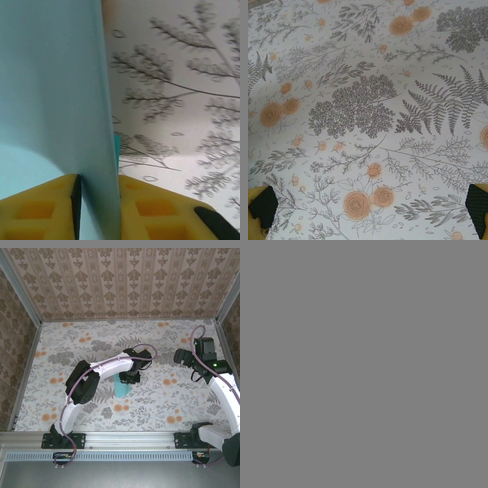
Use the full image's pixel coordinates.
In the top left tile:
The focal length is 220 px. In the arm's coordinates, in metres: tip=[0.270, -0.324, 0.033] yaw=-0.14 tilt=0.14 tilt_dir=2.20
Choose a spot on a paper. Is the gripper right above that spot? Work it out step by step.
Paper: pixel (20, 67)
Spot straight below the gripper: (94, 184)
Offset right in the image: about -0.035 m
Offset up in the image: about 0.046 m
Image right, in the arm's axes = (cos(yaw), sin(yaw)) = (cos(-0.14), sin(-0.14)) = (0.990, -0.140)
Image up, in the arm's axes = (-sin(yaw), cos(yaw)) = (0.140, 0.990)
Move = offset right * image right + offset up * image up = -0.035 * (0.990, -0.140) + 0.046 * (0.140, 0.990) = (-0.028, 0.050) m
New position = tip + move = (0.270, -0.324) + (-0.028, 0.050) = (0.242, -0.274) m
Distance to move = sqrt((-0.028)^2 + 0.050^2) = 0.057 m
Lined up (within 0.02 m)? 0.057 >= 0.02, so no
